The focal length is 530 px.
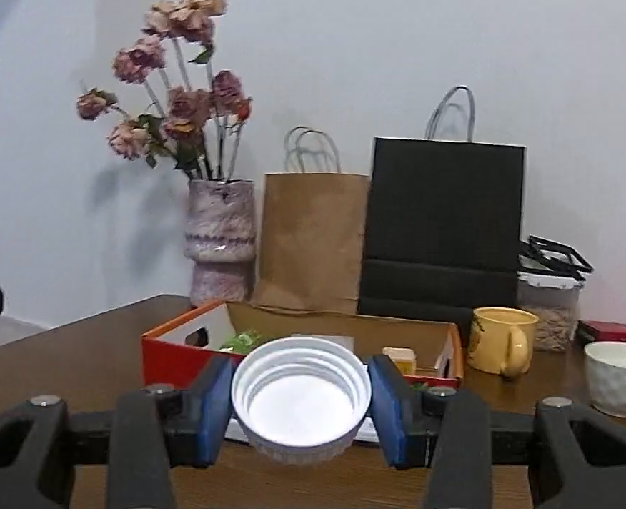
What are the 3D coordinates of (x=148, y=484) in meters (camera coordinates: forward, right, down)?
(0.065, -0.022, 0.031)

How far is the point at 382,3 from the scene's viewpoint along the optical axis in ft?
3.053

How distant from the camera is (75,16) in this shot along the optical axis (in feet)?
3.776

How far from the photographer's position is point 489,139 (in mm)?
903

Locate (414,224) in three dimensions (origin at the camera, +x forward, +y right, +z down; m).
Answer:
(0.852, 0.164, -0.049)

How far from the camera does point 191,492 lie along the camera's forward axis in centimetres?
38.4

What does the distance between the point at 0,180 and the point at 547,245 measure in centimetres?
134.2

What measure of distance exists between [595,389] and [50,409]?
62.2cm

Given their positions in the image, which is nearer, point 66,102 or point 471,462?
point 471,462

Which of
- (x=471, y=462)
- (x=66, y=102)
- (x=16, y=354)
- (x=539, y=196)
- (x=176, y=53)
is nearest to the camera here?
(x=471, y=462)

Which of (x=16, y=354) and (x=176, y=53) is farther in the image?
(x=176, y=53)

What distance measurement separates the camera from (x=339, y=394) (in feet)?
0.456

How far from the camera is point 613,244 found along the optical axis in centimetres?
85.4

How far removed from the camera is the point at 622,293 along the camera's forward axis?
2.810 feet

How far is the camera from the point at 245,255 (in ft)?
3.209

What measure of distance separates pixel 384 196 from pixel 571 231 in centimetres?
35.2

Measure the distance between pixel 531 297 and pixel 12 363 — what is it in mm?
773

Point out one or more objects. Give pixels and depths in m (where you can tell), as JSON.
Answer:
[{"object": "black paper bag", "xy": [447, 219], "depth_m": 0.832}, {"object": "white cap", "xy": [301, 398], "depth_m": 0.138}, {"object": "red cardboard box", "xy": [174, 361], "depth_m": 0.537}, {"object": "wooden table", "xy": [510, 497], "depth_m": 0.387}, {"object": "brown paper bag", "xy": [315, 241], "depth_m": 0.947}, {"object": "small yellow-white box", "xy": [401, 359]}]
